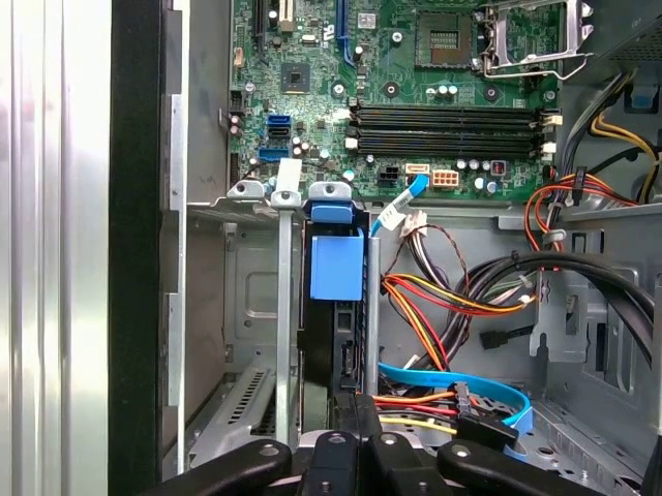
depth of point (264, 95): 11.9 in
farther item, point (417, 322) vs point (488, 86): Point (488, 86)
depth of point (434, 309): 12.3 in
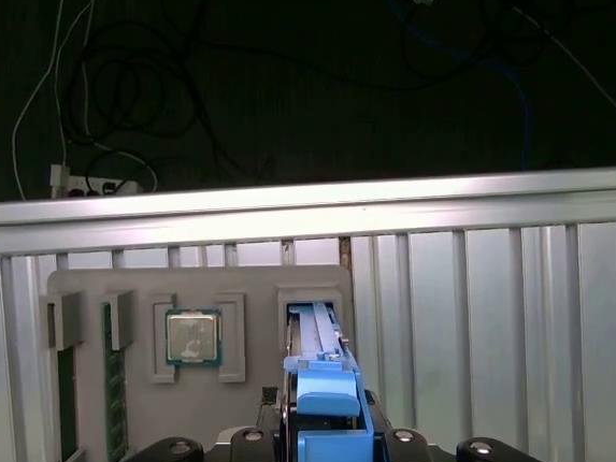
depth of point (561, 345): 11.9 in
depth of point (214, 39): 44.5 in
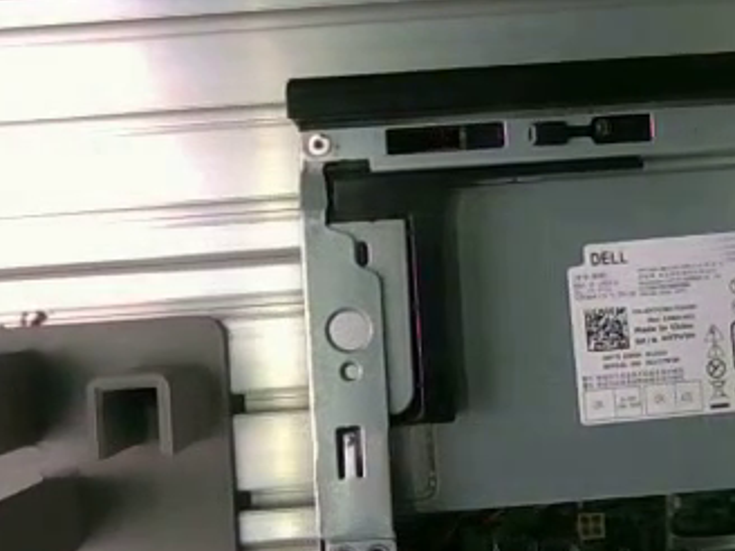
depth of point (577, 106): 7.7 in
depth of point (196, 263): 15.0 in
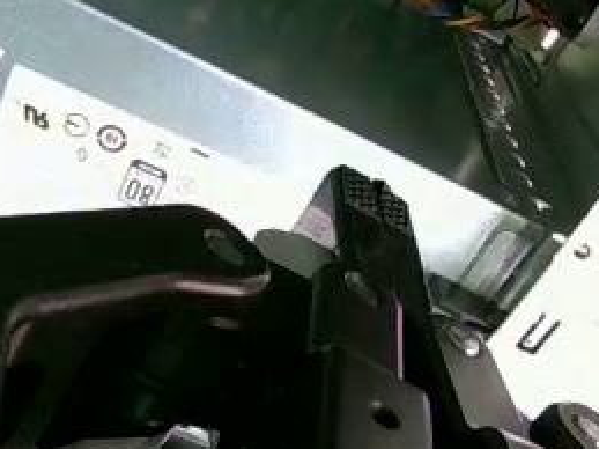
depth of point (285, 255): 5.2 in
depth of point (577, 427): 4.6 in
